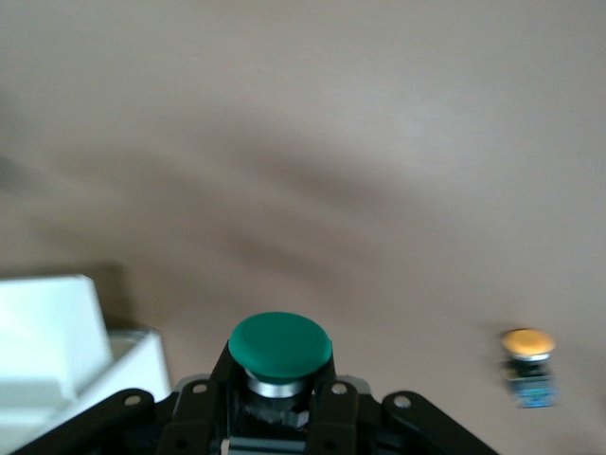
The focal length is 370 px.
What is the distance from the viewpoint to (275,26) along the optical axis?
1.211ft

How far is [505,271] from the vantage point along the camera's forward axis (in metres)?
0.396

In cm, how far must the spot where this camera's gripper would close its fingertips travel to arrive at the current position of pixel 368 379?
32.6

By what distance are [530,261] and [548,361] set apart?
4.89 inches

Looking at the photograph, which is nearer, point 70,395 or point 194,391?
point 194,391

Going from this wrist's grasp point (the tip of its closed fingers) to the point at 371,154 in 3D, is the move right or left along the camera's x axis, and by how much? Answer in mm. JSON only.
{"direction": "right", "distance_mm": 81}

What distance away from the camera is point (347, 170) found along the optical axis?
1.291ft

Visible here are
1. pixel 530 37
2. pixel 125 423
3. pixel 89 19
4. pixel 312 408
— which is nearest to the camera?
pixel 125 423

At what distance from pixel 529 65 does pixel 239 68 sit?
0.286m

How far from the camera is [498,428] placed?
17.38 inches

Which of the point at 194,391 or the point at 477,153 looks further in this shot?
the point at 477,153

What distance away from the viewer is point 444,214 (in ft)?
1.280

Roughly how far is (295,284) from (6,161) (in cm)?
39.0

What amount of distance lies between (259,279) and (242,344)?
0.298 meters

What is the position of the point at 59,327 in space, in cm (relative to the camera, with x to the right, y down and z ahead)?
(-26.8, 10.7, 39.6)

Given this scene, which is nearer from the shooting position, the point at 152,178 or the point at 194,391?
the point at 194,391

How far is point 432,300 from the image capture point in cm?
41.5

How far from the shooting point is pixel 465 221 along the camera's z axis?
0.389 meters

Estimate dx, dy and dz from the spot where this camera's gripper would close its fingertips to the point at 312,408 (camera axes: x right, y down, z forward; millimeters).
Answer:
(14, 5, -32)

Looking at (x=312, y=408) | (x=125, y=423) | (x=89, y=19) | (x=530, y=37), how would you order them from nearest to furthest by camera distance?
(x=125, y=423) < (x=312, y=408) < (x=530, y=37) < (x=89, y=19)

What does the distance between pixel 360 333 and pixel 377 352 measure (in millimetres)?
32

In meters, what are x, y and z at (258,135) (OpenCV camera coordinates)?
(-0.051, -0.102, 0.398)

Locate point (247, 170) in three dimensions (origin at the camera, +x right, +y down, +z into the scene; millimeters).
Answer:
(-64, -66, 409)

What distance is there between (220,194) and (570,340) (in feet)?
1.396

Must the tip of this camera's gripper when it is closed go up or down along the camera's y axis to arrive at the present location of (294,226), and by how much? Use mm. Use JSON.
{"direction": "up", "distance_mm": 63}

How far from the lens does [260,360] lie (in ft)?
0.444

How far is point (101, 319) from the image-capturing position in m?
0.486
